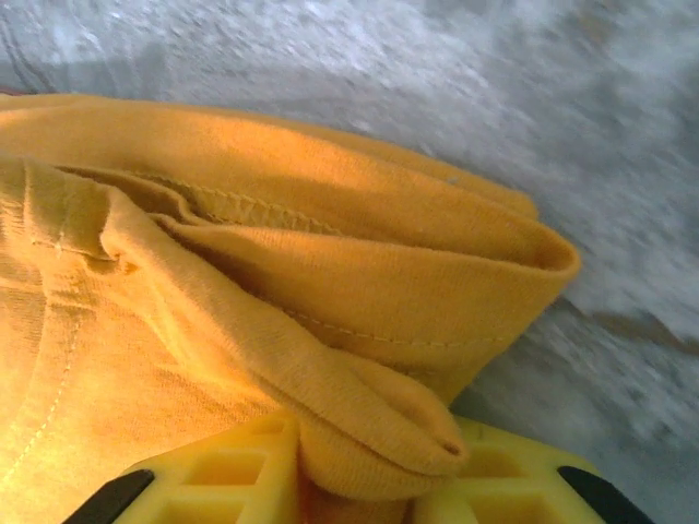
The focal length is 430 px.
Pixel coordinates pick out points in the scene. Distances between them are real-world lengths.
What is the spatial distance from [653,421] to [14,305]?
0.129 meters

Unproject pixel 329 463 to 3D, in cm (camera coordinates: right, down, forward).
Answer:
(-0.3, 3.1, 6.5)

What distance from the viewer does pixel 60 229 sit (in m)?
0.083

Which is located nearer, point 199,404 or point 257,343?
point 257,343

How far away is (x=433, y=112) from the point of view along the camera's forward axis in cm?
7.8

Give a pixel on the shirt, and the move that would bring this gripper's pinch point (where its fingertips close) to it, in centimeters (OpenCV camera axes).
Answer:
(362, 468), offset (0.1, -0.5, -3.0)

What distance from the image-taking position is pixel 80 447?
101 mm

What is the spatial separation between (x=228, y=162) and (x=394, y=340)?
0.047 m

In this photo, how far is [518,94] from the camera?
0.229 ft

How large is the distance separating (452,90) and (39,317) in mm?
100

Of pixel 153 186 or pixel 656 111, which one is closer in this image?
pixel 656 111

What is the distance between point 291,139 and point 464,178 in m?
0.032

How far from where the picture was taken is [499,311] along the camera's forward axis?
6.9 cm

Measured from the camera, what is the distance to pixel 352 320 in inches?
2.91

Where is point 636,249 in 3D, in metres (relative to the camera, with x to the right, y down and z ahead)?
(0.044, -0.002, 0.065)

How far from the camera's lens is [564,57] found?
0.065 metres

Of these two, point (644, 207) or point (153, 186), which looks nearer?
point (644, 207)

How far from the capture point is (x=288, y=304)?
0.077m
